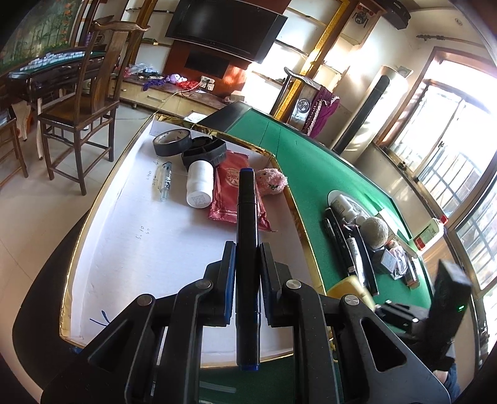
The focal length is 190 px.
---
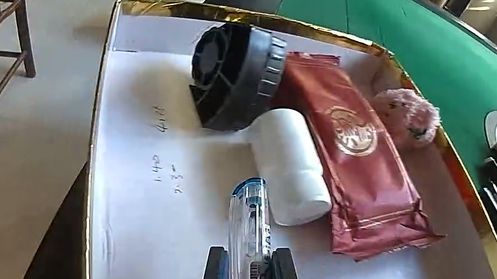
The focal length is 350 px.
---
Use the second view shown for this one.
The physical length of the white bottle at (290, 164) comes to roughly 6.3 centimetres.
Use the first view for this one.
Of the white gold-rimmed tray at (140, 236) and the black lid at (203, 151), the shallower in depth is the white gold-rimmed tray.
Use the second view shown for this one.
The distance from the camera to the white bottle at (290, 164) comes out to 17.1 centimetres.
